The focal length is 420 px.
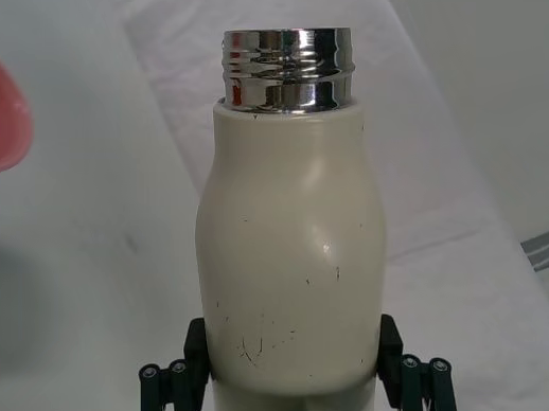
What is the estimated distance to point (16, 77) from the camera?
1.000 ft

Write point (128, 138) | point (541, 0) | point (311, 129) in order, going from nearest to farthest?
point (311, 129) < point (128, 138) < point (541, 0)

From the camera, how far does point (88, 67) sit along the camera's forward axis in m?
0.405

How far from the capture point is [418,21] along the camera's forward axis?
72.4 cm

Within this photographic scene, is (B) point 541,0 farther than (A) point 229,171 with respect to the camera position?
Yes

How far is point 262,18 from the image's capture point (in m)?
0.544

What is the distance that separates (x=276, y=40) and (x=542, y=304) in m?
0.491

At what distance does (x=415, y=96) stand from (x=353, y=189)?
1.370 feet

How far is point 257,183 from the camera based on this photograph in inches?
4.83

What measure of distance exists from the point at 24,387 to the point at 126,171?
212 millimetres

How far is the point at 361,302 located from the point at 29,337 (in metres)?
0.186

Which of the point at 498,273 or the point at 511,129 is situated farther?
the point at 511,129

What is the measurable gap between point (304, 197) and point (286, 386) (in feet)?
0.215

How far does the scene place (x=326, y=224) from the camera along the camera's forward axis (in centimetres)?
12.3

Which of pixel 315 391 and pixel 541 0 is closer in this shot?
pixel 315 391

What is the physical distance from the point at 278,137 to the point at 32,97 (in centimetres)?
27.5

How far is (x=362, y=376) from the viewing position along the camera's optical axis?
14.8 cm

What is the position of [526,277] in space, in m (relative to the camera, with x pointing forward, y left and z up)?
(0.472, -0.286, -0.081)

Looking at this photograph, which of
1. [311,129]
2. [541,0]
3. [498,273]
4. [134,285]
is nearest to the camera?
[311,129]

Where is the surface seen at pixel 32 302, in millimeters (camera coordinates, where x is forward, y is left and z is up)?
(235, 137, -55)

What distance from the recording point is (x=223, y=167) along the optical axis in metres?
0.129

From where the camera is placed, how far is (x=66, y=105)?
34.6 cm

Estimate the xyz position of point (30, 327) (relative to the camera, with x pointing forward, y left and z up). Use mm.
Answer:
(227, 133, -67)
